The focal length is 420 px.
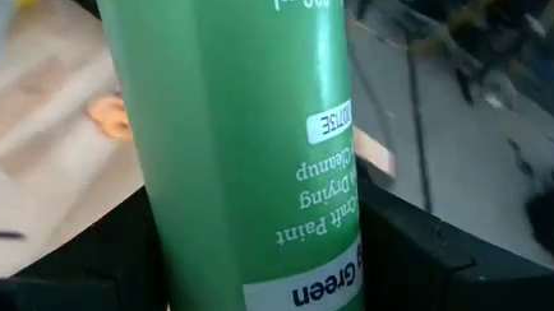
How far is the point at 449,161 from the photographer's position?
314.0 centimetres

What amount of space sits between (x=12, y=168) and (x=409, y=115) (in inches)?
123.09

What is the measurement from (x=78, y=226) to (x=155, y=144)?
354 mm

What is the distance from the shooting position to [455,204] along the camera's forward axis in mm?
2757

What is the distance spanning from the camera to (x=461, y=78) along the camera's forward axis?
14.270ft

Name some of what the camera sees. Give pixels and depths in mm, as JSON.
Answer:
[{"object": "bottle", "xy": [238, 64], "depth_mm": 64}]

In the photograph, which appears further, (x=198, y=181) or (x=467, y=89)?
(x=467, y=89)

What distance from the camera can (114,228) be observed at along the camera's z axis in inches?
2.81

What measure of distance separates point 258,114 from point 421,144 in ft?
10.26

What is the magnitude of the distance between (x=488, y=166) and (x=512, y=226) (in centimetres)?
60.5

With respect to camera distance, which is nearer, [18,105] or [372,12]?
[18,105]

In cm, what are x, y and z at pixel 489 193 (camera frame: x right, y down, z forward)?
(148.3, 25.7, 318.9)

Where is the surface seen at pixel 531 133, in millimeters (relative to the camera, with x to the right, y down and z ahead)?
(2368, -224, 4247)

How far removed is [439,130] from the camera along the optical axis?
3409 mm

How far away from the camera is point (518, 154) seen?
3.89 m

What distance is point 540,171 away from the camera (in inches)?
152.11

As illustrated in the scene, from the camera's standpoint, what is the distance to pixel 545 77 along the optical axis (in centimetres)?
392.0

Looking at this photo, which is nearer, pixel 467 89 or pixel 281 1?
pixel 281 1
